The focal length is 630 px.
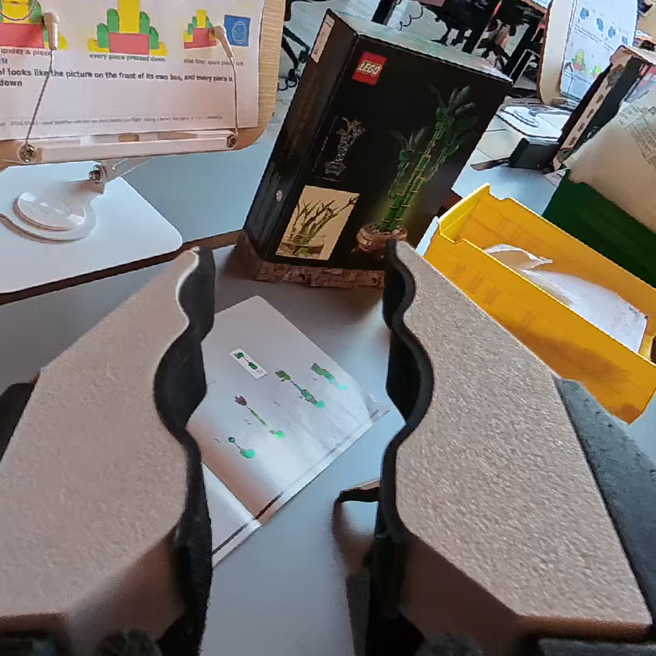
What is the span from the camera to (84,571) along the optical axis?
0.222 feet

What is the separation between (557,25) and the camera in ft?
4.511

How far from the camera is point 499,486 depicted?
7.8 centimetres

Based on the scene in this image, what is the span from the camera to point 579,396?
0.303 feet

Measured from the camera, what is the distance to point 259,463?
18.82 inches

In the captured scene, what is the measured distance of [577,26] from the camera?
1.417 m

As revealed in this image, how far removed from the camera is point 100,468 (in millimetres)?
79

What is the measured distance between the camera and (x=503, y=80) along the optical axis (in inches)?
23.85

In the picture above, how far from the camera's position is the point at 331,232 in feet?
2.136
